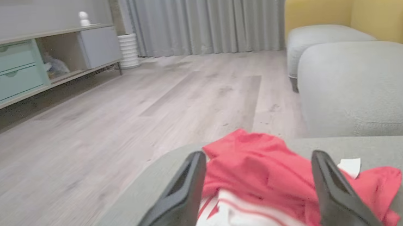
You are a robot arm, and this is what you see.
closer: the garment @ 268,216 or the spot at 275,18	garment @ 268,216
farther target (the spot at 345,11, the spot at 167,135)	spot at 345,11
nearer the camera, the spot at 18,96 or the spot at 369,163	spot at 369,163
